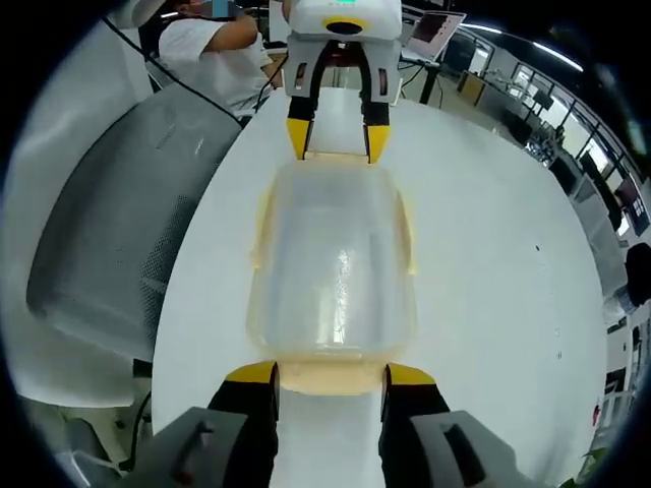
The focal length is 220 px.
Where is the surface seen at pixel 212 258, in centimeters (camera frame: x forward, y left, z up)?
(22.0, 13.1, 0.2)

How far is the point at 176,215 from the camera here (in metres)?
0.244

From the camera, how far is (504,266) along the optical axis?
0.790ft

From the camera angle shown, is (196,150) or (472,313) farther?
(196,150)

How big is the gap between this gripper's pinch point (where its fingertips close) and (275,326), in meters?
0.071

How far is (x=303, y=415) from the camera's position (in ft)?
0.518

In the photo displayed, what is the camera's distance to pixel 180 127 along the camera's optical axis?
22.9 cm

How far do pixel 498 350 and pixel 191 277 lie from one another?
382 millimetres

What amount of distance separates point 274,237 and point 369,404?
0.651ft

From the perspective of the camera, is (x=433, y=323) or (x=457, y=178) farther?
(x=457, y=178)

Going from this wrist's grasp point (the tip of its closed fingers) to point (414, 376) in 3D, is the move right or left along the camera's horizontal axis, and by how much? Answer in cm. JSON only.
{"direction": "right", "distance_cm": 3.0}

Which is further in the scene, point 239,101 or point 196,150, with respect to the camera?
point 239,101

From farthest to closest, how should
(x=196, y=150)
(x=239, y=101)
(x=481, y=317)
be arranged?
(x=239, y=101)
(x=196, y=150)
(x=481, y=317)

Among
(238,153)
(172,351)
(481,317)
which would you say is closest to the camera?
(172,351)

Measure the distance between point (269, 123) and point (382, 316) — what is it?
1.320 feet

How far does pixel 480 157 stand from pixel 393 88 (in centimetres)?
40.6

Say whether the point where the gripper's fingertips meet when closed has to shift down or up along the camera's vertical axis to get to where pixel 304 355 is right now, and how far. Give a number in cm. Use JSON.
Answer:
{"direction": "down", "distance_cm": 2.2}

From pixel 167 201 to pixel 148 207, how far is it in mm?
34

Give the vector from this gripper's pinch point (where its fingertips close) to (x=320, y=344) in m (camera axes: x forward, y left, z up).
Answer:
(0.039, 0.016, -0.013)

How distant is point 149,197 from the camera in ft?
0.654

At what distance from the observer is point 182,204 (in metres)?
0.254

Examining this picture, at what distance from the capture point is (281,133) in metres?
0.336

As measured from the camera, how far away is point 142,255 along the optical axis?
0.192 m

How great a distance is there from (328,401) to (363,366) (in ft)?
0.290

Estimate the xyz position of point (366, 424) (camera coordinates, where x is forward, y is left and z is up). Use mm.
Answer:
(155, -38, -154)

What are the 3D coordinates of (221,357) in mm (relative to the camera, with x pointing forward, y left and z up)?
(175, 102, -94)

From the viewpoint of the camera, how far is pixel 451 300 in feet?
0.705
